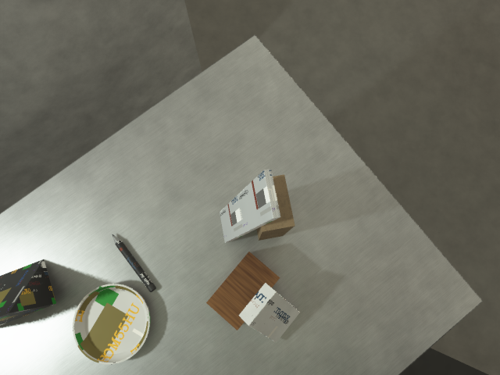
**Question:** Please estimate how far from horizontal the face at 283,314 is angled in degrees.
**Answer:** 53

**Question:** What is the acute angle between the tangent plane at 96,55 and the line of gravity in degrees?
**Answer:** 0

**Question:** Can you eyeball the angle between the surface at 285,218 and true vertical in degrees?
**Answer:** 90

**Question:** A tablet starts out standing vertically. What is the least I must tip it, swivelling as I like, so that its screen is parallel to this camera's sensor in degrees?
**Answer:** 79

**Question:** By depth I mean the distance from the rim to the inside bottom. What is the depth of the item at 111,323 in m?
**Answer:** 0.015

